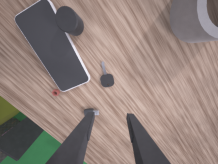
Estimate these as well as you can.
In which direction and by how much should the end effector translate sideways to align with the nut? In inches, please. Answer in JSON. Use signs: + is left. Answer: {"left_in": 4.7}
from the fingertips, is the key under 4 inches away
Answer in JSON. Answer: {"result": true}
hmm, the USB stick... left of my hand or right? Answer in JSON. Answer: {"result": "left"}
Relative to the hand, does the cylinder fall on the left or right? Answer in JSON. Answer: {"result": "left"}
how far is the hand from the phone at the finger tips
In inches, please. Answer in JSON. Answer: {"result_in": 5.9}
Based on the hand-eye camera, up or down to aim at the cylinder? Answer in JSON. Answer: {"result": "up"}
Find the distance between the nut and the camera. In inches, please. Answer in JSON. Answer: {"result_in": 7.4}
